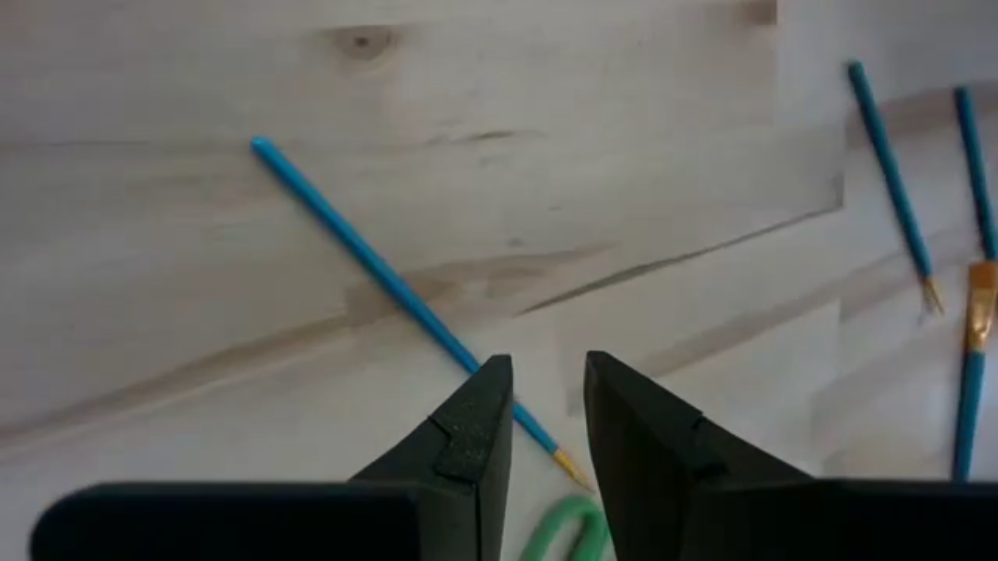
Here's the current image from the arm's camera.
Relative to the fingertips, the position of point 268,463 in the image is lower.
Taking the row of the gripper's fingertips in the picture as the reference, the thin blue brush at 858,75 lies above it.
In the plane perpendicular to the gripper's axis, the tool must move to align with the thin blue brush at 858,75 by 6 inches right and 3 inches up.
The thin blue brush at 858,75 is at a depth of 8 inches.
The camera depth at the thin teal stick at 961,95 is 10 inches.
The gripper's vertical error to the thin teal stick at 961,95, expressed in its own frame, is 2 inches up.
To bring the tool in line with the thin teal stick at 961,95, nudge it right.
